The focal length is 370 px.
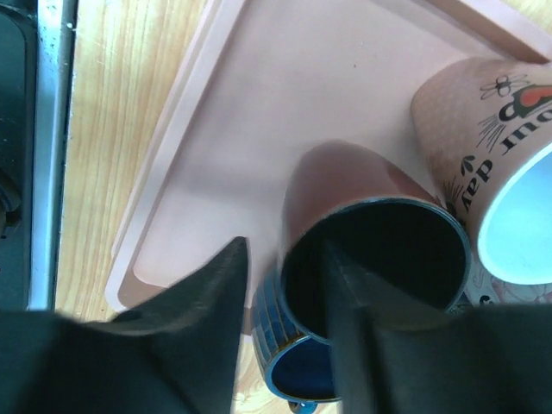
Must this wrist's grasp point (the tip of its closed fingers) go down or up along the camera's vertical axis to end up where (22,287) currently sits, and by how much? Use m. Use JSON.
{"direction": "down", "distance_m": 0.035}

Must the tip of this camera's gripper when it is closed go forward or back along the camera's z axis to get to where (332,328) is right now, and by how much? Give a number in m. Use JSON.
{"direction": "back", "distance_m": 0.030}

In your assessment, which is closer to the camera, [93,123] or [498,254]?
[498,254]

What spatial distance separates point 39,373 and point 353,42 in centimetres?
16.6

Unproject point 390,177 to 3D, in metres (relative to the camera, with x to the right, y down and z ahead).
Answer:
(0.040, -0.010, 0.129)

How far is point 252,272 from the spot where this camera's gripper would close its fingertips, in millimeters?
96

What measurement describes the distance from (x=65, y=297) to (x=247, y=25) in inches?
8.62

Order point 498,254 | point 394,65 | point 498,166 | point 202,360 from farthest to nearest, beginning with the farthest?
point 394,65
point 498,254
point 498,166
point 202,360

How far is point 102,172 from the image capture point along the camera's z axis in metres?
0.21

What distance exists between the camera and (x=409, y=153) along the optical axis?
0.651ft

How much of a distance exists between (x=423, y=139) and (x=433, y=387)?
0.13 meters

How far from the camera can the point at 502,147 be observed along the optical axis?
0.11m

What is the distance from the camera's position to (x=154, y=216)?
208 millimetres

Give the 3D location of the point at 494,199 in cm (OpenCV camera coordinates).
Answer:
(6.5, -0.2, 10.6)

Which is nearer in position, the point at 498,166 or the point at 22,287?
the point at 498,166

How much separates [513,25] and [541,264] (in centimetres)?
9.4

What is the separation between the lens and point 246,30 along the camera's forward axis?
15.6 cm

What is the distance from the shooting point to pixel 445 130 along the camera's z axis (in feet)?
0.45

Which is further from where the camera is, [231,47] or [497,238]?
[231,47]

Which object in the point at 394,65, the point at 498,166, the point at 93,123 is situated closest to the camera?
the point at 498,166

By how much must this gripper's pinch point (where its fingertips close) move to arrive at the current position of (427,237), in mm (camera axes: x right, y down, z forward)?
(61, -5, -5)

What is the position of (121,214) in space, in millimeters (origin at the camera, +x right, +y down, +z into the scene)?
(-92, 4, 224)

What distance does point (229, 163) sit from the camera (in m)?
0.19

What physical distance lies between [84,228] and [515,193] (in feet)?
0.76

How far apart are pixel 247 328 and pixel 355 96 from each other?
6.55 inches

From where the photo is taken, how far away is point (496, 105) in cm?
11.8

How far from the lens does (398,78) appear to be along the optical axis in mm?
174
